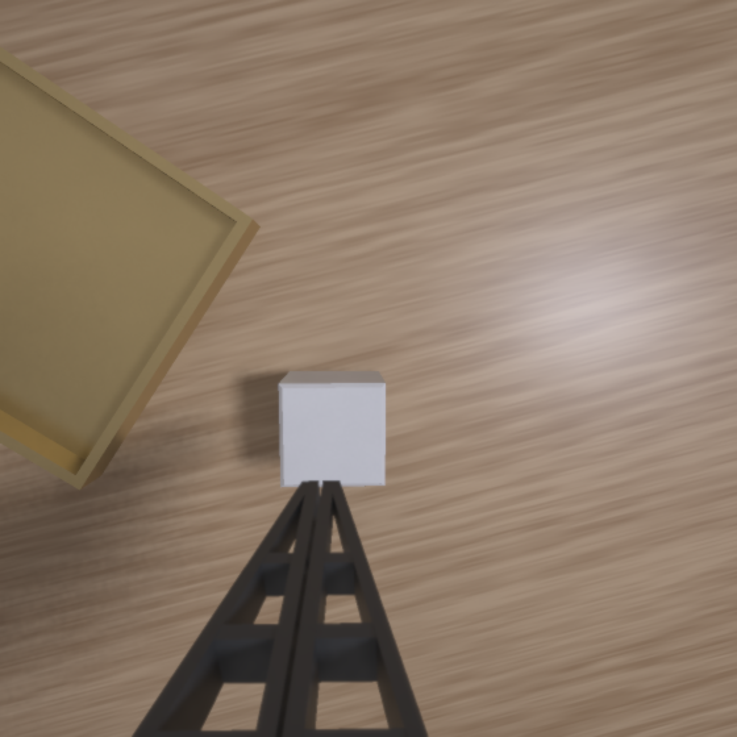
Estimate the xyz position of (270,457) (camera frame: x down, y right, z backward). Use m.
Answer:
(0.030, -0.033, -0.163)

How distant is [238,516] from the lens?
16.5 cm

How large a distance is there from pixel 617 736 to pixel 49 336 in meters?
0.24

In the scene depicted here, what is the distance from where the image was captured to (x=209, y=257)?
151 mm

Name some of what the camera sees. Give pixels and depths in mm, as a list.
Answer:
- block (332, 428): 133 mm

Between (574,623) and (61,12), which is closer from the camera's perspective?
(61,12)

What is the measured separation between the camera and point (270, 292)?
6.17 inches

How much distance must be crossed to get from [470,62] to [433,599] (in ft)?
0.58

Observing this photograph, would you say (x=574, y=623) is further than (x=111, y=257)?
Yes

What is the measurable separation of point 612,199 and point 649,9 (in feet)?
0.19

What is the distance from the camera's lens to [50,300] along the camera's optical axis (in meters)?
0.15

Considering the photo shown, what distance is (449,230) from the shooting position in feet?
0.52

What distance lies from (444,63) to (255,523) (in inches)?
6.29

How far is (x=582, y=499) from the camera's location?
0.558 feet

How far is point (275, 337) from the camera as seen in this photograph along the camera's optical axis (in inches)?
6.23

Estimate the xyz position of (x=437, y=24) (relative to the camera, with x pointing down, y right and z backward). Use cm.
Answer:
(-10.6, 2.1, -15.0)

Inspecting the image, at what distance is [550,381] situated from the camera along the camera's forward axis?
0.16m
